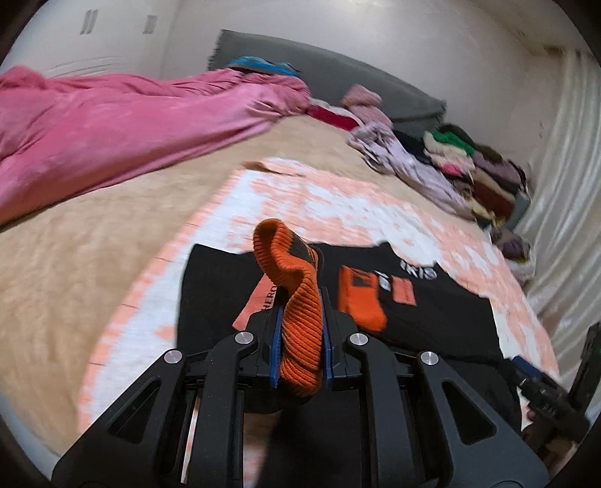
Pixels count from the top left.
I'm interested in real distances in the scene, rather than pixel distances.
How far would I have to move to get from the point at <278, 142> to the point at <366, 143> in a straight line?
About 47.5 cm apart.
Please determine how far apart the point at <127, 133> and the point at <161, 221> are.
Looks like 23.5 cm.
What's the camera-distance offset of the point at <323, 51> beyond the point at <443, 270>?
The point at <323, 51> sits 113.7 cm further back.
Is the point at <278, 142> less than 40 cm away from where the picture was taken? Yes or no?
No.
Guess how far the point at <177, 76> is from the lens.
Maybe 178.2 cm.
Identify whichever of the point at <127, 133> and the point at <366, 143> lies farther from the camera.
It's the point at <366, 143>.
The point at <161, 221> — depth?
Around 29.5 cm.
